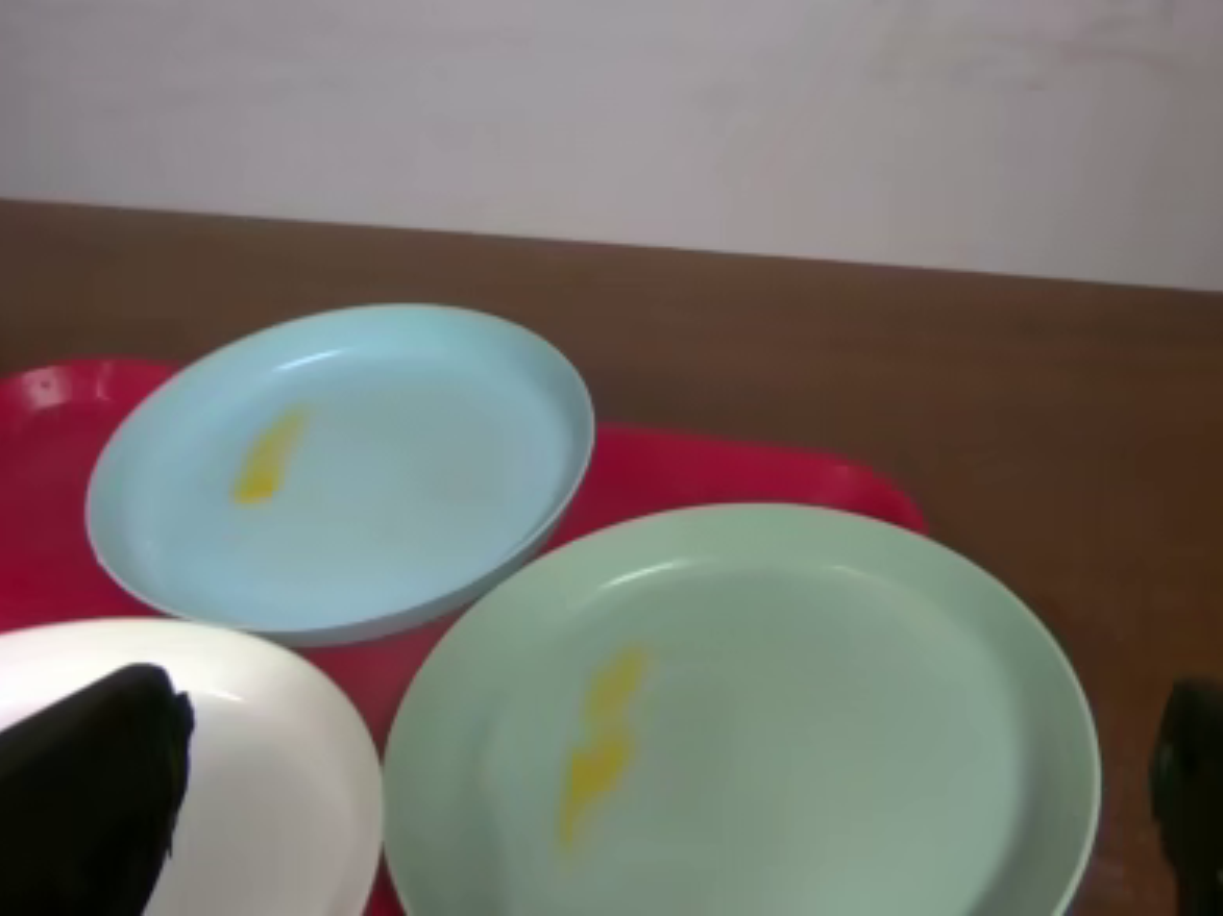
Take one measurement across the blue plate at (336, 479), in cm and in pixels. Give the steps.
Physical size ≈ 18.3 cm
Edge pixels: (91, 540), (589, 415)
Size in the image = √((589 - 91)² + (540 - 415)²) = 513 px
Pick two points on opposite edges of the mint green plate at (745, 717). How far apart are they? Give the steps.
Physical size ≈ 18.5 cm
Edge pixels: (401, 711), (1086, 711)
Size in the image = 1086 - 401 = 685 px
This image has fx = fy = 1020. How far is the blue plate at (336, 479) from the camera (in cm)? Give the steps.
Depth = focal length × physical size / size in the image = 1020 × 18.3 / 513 = 36.4 cm
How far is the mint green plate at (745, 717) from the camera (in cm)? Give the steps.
Depth = focal length × physical size / size in the image = 1020 × 18.5 / 685 = 27.5 cm
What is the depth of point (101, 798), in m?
0.082
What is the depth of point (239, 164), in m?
0.671
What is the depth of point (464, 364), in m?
0.452
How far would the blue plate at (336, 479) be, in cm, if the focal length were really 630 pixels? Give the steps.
Depth = focal length × physical size / size in the image = 630 × 18.3 / 513 = 22.5 cm
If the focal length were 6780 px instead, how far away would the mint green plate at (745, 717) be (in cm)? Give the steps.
Depth = focal length × physical size / size in the image = 6780 × 18.5 / 685 = 183.1 cm
